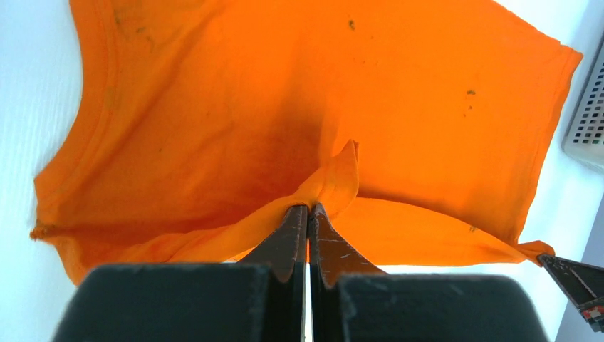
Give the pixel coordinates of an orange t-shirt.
285,107

